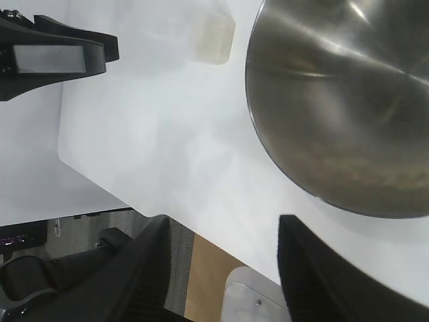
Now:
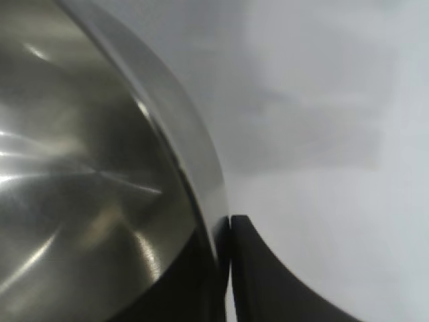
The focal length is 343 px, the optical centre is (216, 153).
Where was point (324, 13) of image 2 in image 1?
out of view
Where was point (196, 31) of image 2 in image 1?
out of view
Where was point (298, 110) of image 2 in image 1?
out of view
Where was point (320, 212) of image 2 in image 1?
out of view
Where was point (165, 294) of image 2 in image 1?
on the gripper
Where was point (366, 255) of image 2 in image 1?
out of view
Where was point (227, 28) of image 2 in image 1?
out of view
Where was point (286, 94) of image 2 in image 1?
out of view
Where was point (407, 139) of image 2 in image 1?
out of view
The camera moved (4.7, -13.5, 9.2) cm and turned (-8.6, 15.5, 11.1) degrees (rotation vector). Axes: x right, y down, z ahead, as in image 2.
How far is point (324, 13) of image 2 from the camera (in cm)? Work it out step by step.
Match in image 1: out of view, so can't triangulate
Depth by eye ≈ 17.6 cm
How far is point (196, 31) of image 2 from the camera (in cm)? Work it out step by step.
Match in image 1: out of view, so can't triangulate
Depth by eye ≈ 20.2 cm
